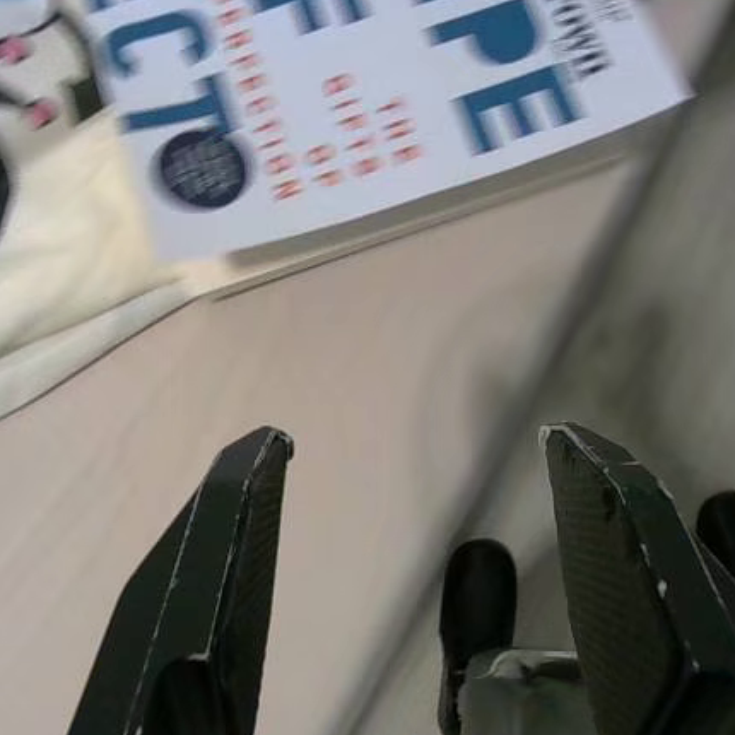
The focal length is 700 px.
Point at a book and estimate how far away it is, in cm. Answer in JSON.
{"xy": [380, 94], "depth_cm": 26.3}
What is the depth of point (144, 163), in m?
0.264
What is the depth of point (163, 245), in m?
0.256
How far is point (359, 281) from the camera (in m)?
0.313
